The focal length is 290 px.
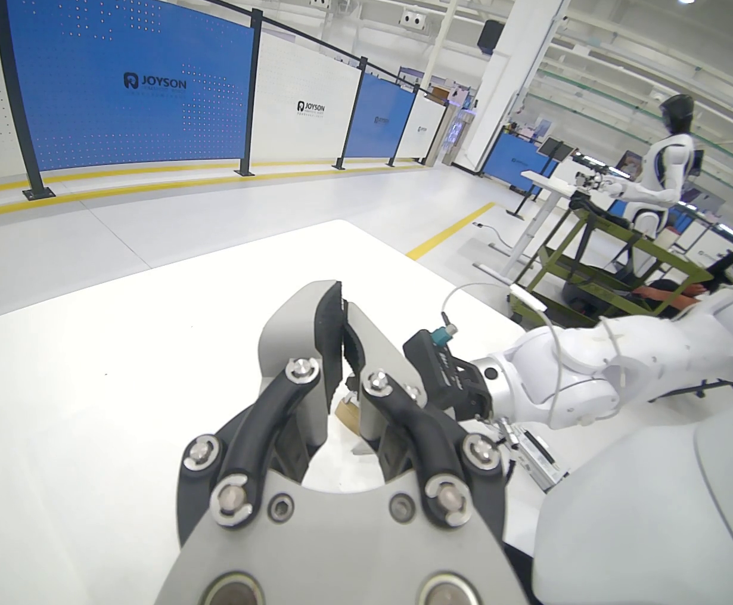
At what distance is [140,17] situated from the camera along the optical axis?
1337 mm

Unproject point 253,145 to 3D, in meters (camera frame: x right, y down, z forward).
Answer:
(-0.986, -1.378, 2.424)

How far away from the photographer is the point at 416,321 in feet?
1.924

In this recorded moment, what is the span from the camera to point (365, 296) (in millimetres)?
593

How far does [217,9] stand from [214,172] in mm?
1063

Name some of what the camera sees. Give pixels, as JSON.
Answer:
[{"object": "high white-beamed ceiling", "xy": [615, 50]}]

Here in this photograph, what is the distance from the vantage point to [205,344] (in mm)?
385

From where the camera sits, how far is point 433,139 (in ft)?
16.502

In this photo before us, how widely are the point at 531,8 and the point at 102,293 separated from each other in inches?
220.77

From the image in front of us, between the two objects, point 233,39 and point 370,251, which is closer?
point 370,251

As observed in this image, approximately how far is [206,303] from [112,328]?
0.128 meters

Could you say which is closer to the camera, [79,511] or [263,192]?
[79,511]

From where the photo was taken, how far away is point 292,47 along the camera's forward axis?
7.233 feet

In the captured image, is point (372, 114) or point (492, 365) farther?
point (372, 114)

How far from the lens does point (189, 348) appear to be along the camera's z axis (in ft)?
1.221

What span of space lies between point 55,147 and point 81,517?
2120 millimetres

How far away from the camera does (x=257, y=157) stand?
8.325 feet

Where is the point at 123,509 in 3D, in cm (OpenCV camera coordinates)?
(-21.9, 18.8, 22.5)
